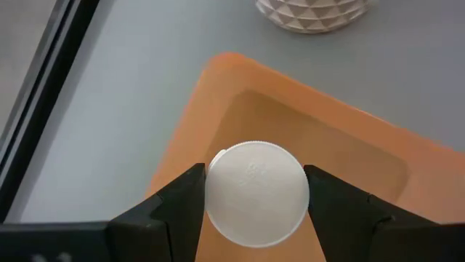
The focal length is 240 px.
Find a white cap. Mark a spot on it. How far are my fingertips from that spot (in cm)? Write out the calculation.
Where the fingertips would meet: pixel (256, 174), depth ≈ 11.0 cm
White cap: pixel (257, 193), depth ≈ 9.6 cm
Forward = object depth - fingertip depth = 9.6 - 11.0 = -1.4 cm
Right of the fingertips ≈ -0.1 cm
Down from the fingertips ≈ 0.6 cm
Distance = √(forward² + right² + down²) = √((-1.4)² + (-0.1)² + 0.6²) = 1.5 cm
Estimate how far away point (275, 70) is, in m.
0.214
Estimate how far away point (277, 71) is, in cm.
21.3
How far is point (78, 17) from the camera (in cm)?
24.3
